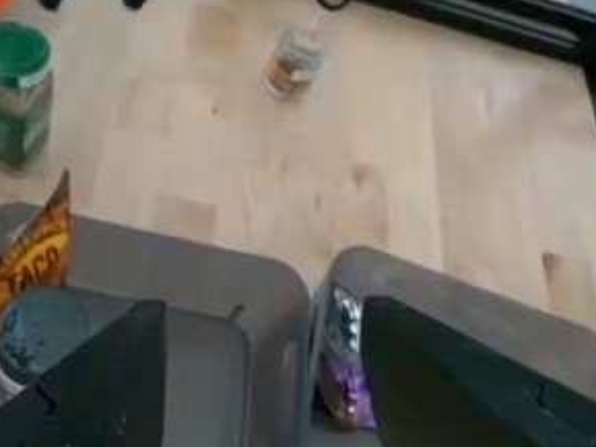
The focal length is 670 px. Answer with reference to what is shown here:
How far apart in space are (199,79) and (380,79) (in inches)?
7.01

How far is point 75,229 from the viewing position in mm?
369

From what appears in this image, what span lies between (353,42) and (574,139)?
0.771ft

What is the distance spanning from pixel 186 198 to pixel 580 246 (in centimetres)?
34.8

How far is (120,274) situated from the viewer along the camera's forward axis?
417 millimetres

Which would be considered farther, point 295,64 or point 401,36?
point 401,36

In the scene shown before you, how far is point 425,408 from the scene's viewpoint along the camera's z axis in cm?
8.6

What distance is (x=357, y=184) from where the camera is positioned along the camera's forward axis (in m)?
0.562

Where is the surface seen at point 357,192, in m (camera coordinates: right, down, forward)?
(0.046, -0.026, 0.559)

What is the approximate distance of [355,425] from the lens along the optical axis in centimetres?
44.4

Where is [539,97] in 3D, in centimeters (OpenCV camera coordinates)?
(23.7, -12.6, 70.5)

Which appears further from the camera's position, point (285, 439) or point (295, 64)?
point (295, 64)

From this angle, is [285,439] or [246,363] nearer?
[285,439]

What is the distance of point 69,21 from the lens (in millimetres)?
539

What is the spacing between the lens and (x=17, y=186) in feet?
1.475

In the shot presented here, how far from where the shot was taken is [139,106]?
1.714 ft

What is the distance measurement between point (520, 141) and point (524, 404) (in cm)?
62.3

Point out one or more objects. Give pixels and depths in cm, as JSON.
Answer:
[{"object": "green-lidded jar", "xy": [11, 93], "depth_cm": 38.0}]
